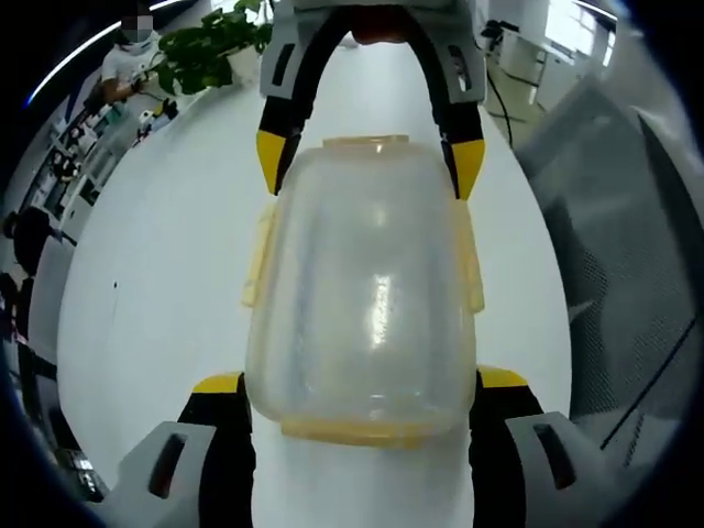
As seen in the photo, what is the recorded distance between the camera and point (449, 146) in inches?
4.56

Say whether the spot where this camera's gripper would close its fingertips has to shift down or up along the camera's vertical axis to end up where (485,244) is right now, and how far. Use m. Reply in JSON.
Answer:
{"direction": "up", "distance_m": 0.069}

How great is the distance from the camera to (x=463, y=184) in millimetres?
128

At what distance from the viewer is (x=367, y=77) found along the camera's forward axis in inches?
13.69

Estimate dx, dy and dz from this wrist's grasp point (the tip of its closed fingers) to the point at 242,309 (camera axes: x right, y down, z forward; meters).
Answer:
(-0.100, -0.011, 0.062)

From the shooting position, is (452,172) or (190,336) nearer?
(452,172)

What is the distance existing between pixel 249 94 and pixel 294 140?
47.4cm

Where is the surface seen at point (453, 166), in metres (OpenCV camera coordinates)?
(0.057, -0.059, 0.123)

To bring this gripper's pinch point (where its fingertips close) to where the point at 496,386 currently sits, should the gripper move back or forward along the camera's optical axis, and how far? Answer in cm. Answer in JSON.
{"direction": "back", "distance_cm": 4.9}

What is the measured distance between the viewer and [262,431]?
142mm

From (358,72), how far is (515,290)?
49.2cm

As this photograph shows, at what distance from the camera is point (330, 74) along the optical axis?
1.230 ft

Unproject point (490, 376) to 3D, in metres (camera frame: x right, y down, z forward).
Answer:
(0.059, 0.050, 0.083)

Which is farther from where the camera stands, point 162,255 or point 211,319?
point 162,255

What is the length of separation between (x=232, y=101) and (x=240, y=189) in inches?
14.37

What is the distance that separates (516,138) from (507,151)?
184.6 centimetres

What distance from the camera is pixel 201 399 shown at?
0.218 ft

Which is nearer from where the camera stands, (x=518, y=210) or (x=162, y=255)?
(x=518, y=210)

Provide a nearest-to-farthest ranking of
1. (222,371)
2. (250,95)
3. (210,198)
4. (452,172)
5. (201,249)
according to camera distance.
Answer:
1. (452,172)
2. (222,371)
3. (201,249)
4. (210,198)
5. (250,95)

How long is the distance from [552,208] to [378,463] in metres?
0.320

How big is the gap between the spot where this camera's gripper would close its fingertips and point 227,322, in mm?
130

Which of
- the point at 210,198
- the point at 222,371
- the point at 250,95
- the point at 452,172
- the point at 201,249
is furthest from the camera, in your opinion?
the point at 250,95

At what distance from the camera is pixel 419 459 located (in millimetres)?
125

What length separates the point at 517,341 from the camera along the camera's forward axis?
150 mm

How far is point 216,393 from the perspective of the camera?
73 millimetres

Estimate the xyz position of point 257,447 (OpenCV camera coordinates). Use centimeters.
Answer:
(-8.3, 15.1, 13.6)

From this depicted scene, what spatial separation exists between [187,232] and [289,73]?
234 mm
